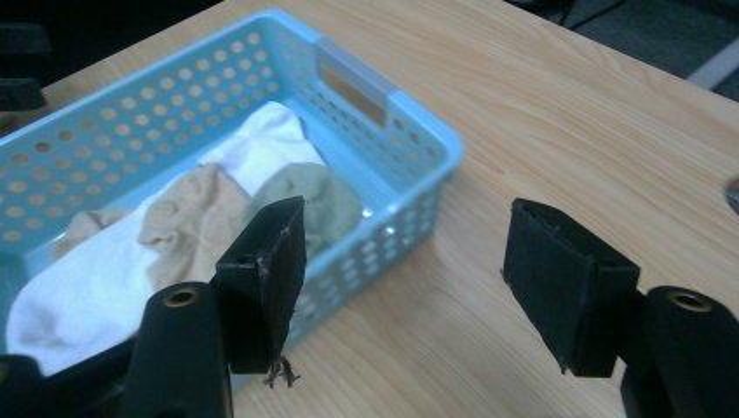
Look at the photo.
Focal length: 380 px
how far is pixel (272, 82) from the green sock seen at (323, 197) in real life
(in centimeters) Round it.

14 cm

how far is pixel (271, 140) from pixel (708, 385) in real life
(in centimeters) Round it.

30 cm

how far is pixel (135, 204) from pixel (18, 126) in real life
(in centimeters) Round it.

19 cm

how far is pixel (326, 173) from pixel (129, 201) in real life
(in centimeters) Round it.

17 cm

